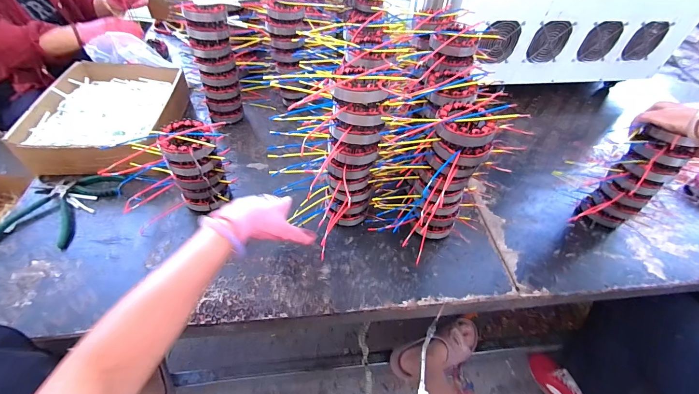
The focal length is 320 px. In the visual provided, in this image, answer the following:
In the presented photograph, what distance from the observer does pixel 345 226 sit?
62.5 centimetres

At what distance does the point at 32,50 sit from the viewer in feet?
2.673

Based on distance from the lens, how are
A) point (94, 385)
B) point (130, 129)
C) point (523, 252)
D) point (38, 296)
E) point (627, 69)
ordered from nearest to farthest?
point (94, 385)
point (38, 296)
point (523, 252)
point (130, 129)
point (627, 69)

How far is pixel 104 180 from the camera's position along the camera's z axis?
0.635 meters

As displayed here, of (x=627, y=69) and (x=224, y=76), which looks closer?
(x=224, y=76)

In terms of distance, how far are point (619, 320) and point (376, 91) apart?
2.584 ft

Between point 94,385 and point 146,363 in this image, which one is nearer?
point 94,385

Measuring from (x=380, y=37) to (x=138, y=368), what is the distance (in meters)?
0.588

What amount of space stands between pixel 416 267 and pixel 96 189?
2.099 feet

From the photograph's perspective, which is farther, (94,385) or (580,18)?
(580,18)

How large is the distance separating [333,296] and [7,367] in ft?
1.460

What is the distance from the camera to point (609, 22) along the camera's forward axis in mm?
860

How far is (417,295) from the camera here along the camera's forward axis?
0.541 metres

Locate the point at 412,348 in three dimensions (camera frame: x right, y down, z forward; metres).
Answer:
(0.163, 0.391, 0.809)

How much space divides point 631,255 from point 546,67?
0.590 metres

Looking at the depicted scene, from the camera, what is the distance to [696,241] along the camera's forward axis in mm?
653

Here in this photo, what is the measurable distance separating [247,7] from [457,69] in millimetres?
482

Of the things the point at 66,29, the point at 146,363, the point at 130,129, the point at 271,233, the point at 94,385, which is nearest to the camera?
the point at 94,385

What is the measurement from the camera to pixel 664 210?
681mm

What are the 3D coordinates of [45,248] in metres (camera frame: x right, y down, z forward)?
(-0.521, 0.089, 0.545)

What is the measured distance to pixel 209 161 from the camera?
0.554 metres

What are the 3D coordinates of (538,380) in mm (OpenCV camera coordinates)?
(567, 551, 940)

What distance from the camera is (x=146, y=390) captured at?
71.6cm
